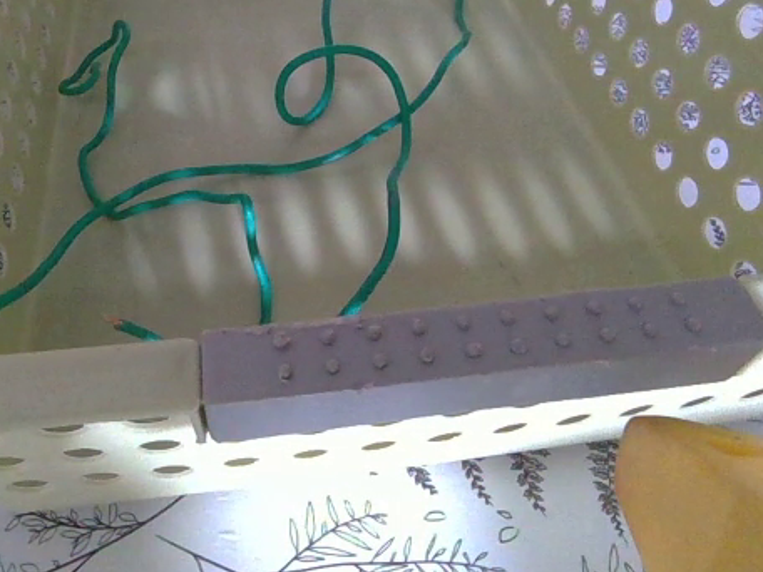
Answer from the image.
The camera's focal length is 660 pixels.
Measured from the fingertips, the basket near (621,107) is eighteen centimetres away.
